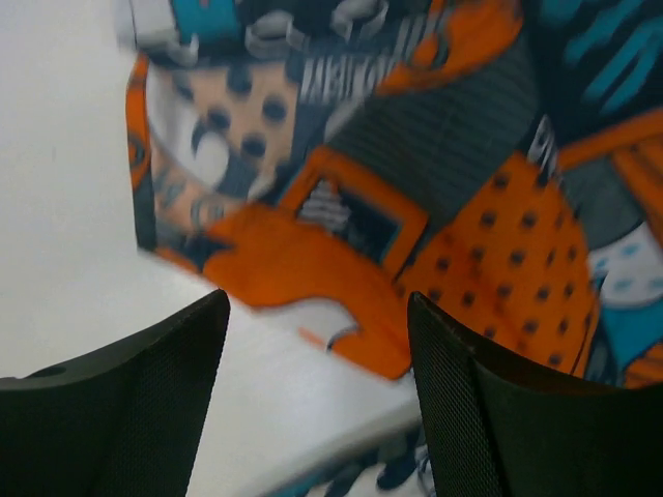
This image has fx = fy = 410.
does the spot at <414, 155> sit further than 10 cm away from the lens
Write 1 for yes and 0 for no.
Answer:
1
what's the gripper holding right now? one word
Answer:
Nothing
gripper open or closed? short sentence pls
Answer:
The gripper is open.
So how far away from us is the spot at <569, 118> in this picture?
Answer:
approximately 19.3 cm
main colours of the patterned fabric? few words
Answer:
Orange and dark blue, with some white
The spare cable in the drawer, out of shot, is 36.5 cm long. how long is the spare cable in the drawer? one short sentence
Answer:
The spare cable is 36.5 cm long.
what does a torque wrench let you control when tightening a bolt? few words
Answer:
The tightening torque applied
